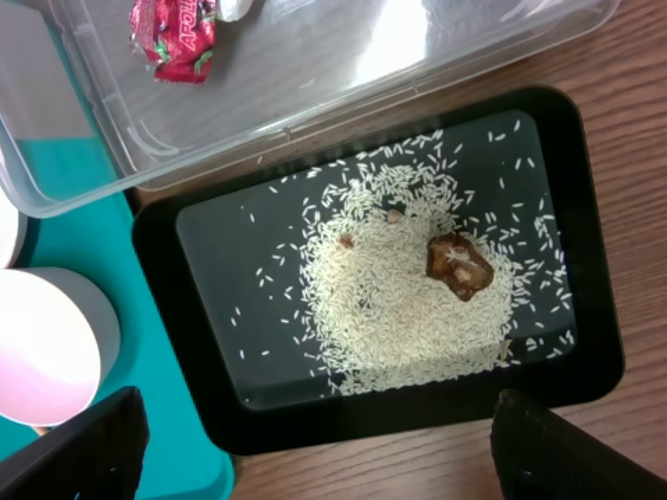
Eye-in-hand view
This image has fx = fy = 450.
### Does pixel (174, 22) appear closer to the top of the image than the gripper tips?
yes

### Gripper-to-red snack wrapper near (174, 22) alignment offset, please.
left: 7.8 cm, then up: 8.1 cm

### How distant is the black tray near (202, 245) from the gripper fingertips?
24.6 cm

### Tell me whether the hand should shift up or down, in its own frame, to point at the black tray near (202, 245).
down

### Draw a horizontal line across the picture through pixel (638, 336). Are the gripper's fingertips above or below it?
below

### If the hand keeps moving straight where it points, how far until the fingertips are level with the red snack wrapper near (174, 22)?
19.6 cm

